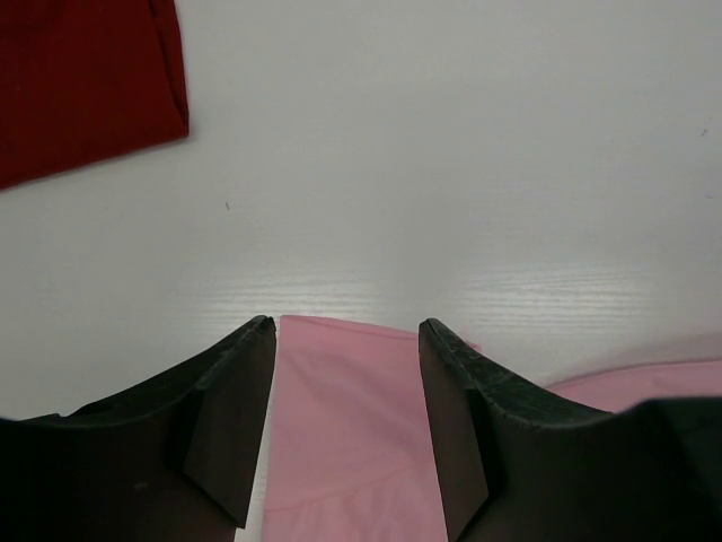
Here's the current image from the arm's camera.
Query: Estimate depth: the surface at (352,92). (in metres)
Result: Maybe 0.337 m.
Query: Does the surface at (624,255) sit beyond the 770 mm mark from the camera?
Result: no
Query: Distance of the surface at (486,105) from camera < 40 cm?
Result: yes
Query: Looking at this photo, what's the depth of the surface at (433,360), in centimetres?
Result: 11.8 cm.
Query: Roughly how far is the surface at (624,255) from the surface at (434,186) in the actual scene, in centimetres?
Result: They're about 14.6 cm apart.
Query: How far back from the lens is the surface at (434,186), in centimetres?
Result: 32.7 cm.
